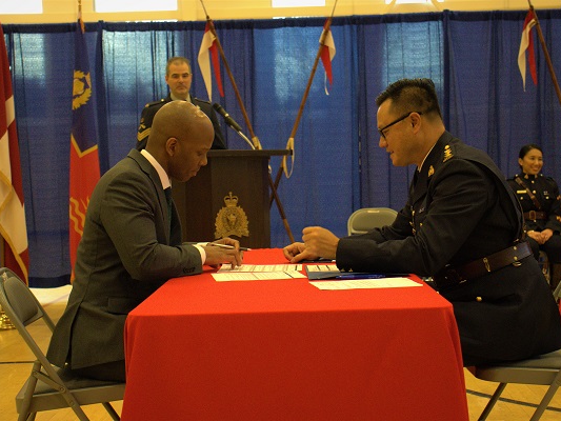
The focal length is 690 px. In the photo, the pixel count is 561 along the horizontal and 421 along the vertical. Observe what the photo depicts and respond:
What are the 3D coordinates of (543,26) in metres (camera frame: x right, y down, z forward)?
(2.43, -1.70, 6.40)

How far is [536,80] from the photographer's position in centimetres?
608

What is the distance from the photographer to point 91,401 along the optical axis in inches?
73.3

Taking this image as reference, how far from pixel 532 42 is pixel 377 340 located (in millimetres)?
5230

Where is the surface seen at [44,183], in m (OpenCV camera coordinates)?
(-2.22, -0.25, 6.51)

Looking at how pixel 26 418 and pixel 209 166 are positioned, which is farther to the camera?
pixel 209 166

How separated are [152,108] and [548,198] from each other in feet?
10.8

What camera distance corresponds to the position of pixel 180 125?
212cm

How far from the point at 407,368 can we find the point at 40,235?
5732 mm

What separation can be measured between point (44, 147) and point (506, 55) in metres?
4.40

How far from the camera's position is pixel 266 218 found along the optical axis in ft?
14.0

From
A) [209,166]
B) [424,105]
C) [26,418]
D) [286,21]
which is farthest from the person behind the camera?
[286,21]

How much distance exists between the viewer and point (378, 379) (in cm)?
139

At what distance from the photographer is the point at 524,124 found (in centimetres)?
645

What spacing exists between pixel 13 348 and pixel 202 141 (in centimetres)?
290

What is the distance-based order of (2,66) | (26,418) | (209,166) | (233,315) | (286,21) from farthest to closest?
(286,21) → (2,66) → (209,166) → (26,418) → (233,315)

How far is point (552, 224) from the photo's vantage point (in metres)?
5.63

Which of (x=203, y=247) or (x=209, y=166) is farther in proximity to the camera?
(x=209, y=166)

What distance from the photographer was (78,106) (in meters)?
5.61

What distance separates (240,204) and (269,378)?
285 cm

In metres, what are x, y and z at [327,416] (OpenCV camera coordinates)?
(0.09, 0.41, 1.39)

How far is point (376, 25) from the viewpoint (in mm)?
6464

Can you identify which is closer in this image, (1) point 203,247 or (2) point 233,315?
(2) point 233,315
